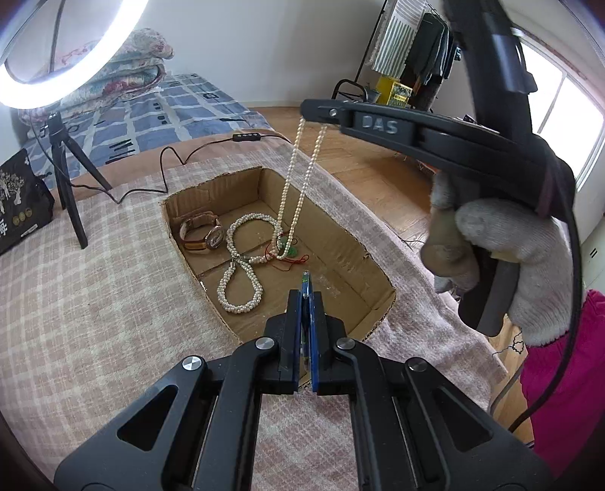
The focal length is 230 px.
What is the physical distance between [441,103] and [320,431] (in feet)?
10.469

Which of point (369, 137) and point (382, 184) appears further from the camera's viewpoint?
point (382, 184)

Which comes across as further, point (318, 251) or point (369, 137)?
point (318, 251)

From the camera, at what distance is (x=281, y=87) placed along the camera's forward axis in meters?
1.568

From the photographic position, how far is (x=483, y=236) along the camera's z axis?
8.8cm

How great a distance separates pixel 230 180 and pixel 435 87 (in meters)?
2.411

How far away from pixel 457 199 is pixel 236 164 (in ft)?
1.333

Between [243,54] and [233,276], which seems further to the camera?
[243,54]

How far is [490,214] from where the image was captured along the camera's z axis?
0.080 metres

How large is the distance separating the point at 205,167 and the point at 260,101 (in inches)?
59.05

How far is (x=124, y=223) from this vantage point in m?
0.276

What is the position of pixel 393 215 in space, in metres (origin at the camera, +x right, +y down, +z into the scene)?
(0.426, -0.107, 1.040)

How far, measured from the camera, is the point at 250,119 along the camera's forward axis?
0.638 metres

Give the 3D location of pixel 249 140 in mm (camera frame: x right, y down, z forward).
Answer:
(-127, -231, 510)

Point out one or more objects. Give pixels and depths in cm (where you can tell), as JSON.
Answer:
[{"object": "long pearl strand", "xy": [287, 187]}, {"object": "wood floor", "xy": [378, 181], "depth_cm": 122.2}, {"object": "green pendant", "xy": [291, 250], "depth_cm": 31.4}, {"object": "pearl necklace", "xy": [242, 280]}, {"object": "open cardboard box", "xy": [212, 183], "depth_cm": 29.2}, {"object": "brown-strapped watch", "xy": [202, 234]}]

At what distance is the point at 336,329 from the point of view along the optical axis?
0.089 meters

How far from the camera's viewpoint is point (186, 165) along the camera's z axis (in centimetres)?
39.4

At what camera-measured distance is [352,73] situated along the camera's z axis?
1789 mm
